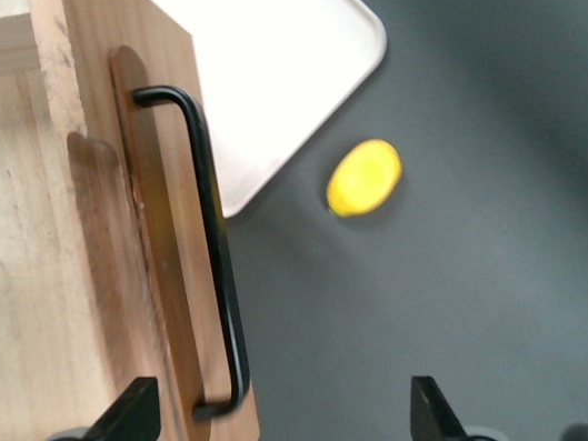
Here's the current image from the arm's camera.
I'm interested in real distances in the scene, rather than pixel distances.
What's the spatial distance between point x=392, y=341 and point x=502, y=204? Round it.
approx. 0.19 metres
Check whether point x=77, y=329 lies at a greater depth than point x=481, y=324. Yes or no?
no
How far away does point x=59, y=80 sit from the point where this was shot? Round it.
approx. 0.15 metres
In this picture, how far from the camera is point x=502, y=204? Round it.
approx. 0.43 metres
